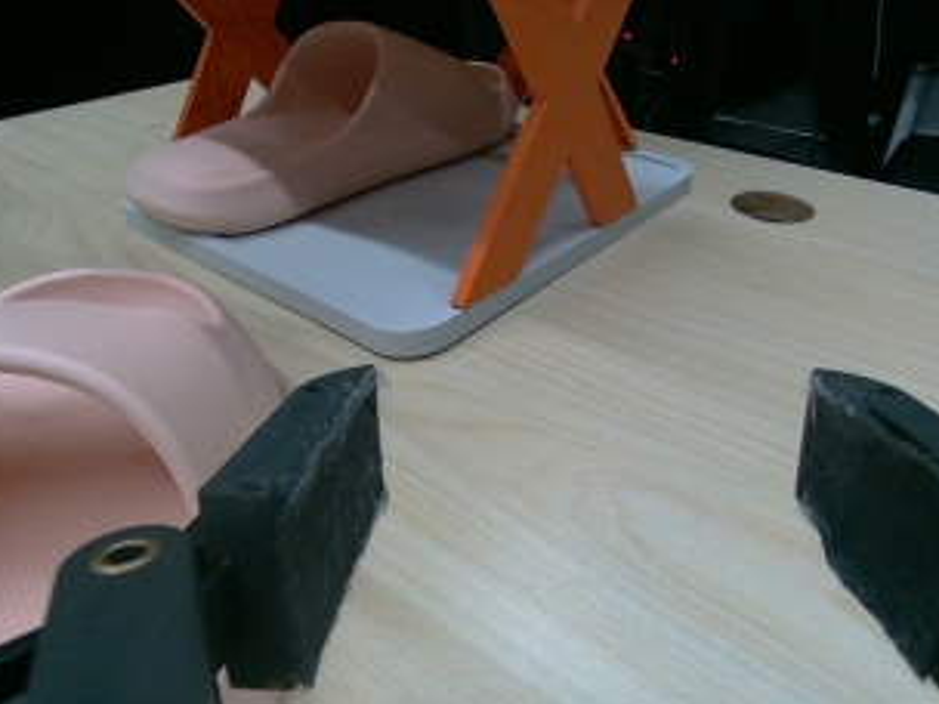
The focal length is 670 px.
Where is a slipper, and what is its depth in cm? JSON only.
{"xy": [378, 109], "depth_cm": 37.0}
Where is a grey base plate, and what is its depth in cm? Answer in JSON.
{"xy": [359, 267], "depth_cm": 30.9}
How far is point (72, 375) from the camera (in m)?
0.143
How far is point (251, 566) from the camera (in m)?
0.066
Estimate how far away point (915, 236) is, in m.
0.371
